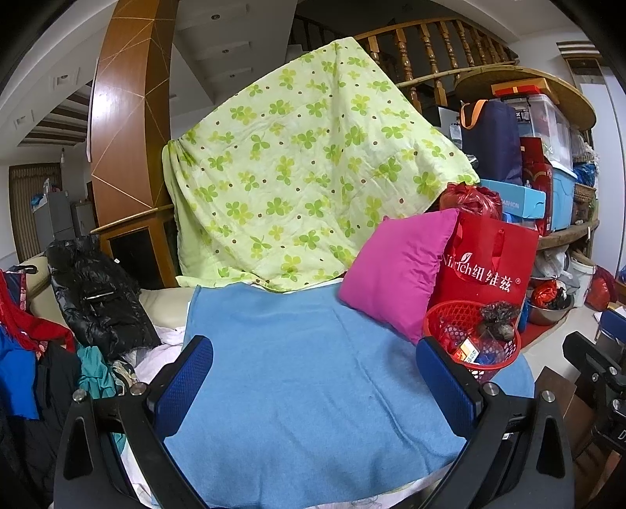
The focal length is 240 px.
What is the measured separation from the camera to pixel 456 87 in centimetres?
97.9

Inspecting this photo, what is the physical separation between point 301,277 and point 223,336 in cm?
48.5

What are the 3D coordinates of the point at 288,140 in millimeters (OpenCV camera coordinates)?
(-124, -666, 1131)

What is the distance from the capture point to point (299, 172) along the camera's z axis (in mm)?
1181

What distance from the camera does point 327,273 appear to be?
1.149 metres

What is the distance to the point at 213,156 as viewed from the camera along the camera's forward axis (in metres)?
1.093

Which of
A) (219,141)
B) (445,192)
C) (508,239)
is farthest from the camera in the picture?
(219,141)

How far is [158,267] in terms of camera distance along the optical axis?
102.5cm

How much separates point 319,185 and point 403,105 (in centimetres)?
61.5

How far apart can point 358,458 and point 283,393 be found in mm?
235

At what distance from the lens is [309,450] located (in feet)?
1.160

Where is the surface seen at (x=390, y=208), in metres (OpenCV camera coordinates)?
(0.328, -0.249, 0.950)

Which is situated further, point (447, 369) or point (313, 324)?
point (313, 324)

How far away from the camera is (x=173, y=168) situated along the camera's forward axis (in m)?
1.037

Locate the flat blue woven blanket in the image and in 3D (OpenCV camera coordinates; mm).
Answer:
[313, 372], at (3, 261, 556)

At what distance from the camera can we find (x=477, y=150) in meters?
0.721

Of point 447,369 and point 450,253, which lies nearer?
point 447,369

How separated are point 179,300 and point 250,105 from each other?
105.4 centimetres
